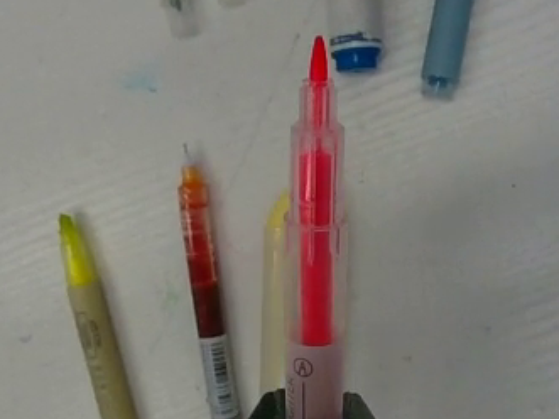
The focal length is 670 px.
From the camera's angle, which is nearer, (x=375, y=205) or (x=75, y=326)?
(x=375, y=205)

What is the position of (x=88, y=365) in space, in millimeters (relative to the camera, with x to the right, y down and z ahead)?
(-69, 57, 240)

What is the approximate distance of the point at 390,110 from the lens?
214mm

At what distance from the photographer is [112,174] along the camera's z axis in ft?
0.790

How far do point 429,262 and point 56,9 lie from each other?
0.507 feet

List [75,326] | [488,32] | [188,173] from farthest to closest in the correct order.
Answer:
[75,326] > [188,173] > [488,32]

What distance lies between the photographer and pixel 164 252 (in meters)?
0.238

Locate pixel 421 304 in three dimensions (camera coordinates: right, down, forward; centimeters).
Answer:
(4.7, 3.2, 21.6)

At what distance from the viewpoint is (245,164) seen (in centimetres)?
22.8

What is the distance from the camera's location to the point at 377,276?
219 millimetres

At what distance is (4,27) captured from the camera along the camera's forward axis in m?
0.247

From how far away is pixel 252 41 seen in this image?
22.4cm

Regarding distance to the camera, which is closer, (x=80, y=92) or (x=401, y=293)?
(x=401, y=293)

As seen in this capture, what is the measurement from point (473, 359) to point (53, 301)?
0.154 meters

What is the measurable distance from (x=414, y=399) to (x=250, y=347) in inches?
2.35

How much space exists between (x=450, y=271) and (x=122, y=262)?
116 millimetres

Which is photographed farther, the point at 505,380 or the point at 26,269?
the point at 26,269

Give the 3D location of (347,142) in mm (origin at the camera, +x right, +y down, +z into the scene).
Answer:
(22, -21, 218)

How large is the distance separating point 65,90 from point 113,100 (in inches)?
0.75

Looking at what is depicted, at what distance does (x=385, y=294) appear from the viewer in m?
0.219

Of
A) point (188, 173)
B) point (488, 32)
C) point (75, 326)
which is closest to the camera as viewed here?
point (488, 32)

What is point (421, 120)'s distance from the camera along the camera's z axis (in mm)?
212

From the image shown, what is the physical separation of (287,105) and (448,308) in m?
0.085
